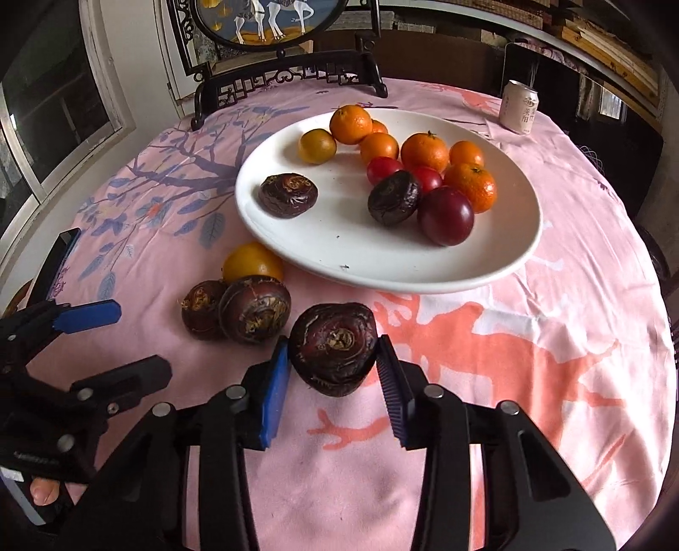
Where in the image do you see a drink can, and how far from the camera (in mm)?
[518,106], 277 mm

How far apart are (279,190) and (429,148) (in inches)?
5.14

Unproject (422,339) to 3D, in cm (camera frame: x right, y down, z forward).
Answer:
(5.0, 3.6, 14.3)

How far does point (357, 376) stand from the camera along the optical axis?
107 millimetres

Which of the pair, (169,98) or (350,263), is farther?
(169,98)

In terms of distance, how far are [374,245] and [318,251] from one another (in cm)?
3.9

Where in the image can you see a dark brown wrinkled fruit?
(335, 346)

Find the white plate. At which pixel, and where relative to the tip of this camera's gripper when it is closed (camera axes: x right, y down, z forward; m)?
(382, 271), offset (0.028, -0.040, 0.031)

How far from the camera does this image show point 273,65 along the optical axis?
38.4 centimetres

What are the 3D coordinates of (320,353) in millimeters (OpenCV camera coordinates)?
(-7, 33, 107)

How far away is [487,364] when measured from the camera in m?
0.13

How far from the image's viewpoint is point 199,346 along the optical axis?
0.15 metres

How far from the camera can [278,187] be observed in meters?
0.18

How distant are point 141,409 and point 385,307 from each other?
176mm

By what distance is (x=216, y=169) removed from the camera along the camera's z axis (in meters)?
0.28

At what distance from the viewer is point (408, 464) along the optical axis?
10.2 centimetres

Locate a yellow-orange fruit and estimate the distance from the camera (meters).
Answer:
(253,263), 0.145 meters

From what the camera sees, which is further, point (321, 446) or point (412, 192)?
point (412, 192)

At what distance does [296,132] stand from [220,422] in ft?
0.89

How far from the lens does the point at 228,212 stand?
21.9 cm

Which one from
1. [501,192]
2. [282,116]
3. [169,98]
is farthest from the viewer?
[169,98]
